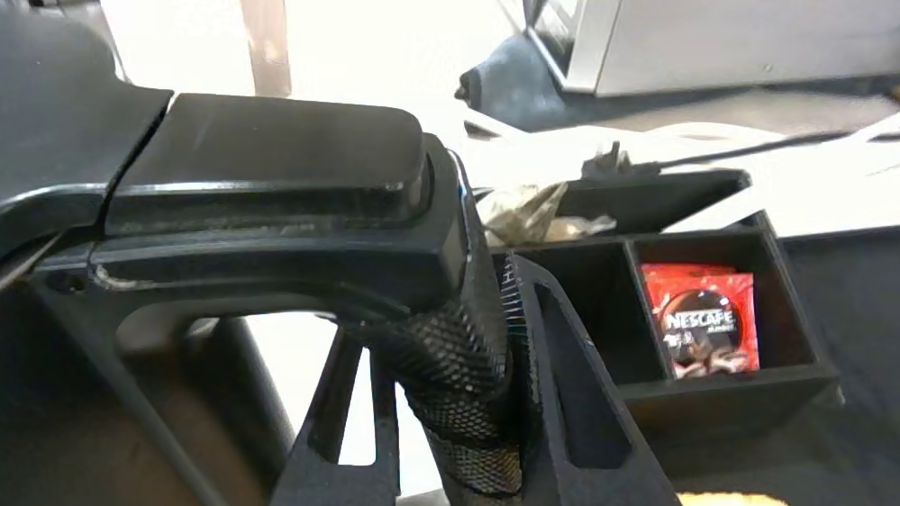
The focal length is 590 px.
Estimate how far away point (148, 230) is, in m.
0.079
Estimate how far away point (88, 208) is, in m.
0.076
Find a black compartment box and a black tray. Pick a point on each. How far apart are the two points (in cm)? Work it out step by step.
Black compartment box: pixel (717, 406), depth ≈ 28.7 cm
Black tray: pixel (869, 462), depth ≈ 31.4 cm
Difference in the image plane ≈ 10.4 cm
Depth difference = 31.4 - 28.7 = 2.7 cm
Distance = √(difference in the image plane² + depth difference²) = √(10.4² + 2.7²) = 10.7 cm
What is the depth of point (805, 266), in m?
0.395
